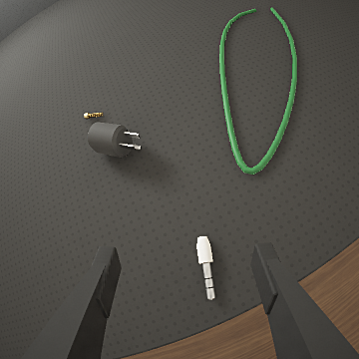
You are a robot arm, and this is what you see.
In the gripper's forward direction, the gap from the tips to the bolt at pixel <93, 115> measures 18.6cm.
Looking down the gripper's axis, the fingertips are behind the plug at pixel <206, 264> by 4.1cm.
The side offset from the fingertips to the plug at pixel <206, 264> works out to 1.7cm right.
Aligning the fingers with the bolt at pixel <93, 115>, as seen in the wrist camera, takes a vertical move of 4.6cm up.
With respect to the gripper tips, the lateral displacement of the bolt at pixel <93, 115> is 11.0cm left.
